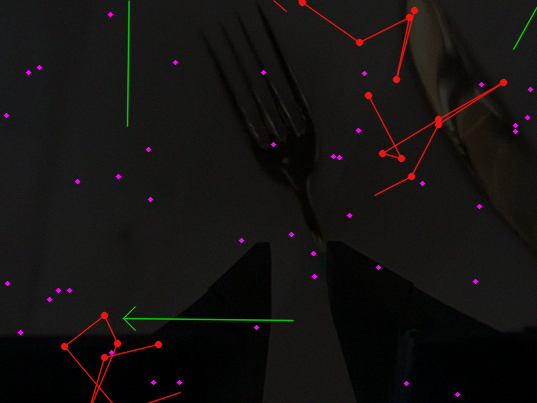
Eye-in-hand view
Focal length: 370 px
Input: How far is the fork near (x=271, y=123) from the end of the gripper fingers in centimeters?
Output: 4.5 cm
